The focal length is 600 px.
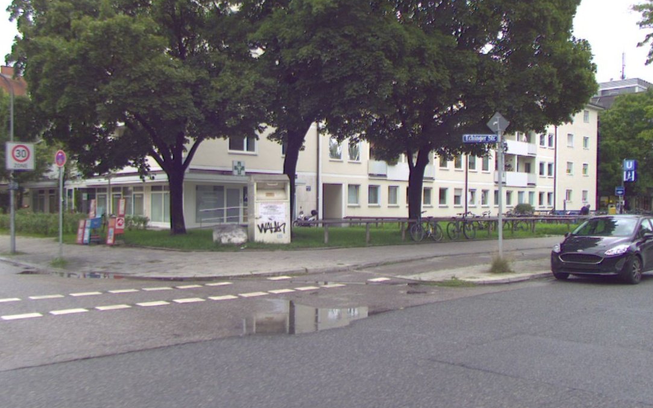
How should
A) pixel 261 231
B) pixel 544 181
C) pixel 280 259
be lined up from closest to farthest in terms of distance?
pixel 280 259 → pixel 261 231 → pixel 544 181

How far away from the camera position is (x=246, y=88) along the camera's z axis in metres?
17.3

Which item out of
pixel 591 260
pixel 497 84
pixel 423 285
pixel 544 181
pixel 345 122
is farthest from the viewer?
pixel 544 181

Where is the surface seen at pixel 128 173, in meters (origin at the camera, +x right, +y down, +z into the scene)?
(-12.36, -1.81, 36.36)

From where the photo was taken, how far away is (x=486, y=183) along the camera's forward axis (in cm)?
5431

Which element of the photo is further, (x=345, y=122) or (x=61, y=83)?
(x=345, y=122)

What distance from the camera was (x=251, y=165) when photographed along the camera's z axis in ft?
115

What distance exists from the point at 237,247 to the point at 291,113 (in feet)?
14.2

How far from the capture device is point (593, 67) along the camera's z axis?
2105cm

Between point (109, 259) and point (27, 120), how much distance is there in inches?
320

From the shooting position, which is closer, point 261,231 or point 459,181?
point 261,231

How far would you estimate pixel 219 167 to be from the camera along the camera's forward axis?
1317 inches

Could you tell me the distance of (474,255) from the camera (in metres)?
17.5

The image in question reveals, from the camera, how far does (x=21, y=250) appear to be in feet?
60.3

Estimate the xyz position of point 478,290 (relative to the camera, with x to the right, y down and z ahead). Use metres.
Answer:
(2.87, 1.58, 11.68)

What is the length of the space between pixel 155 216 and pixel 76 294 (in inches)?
960

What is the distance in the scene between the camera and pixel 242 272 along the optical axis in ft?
44.9

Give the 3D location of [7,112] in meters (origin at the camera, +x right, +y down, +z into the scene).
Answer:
(-10.79, -2.97, 19.39)

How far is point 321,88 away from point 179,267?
6.72 m

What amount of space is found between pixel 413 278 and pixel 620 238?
440cm

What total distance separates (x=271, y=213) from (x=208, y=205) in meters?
15.2

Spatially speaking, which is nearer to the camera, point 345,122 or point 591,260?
point 591,260

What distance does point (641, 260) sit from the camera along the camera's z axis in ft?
43.7
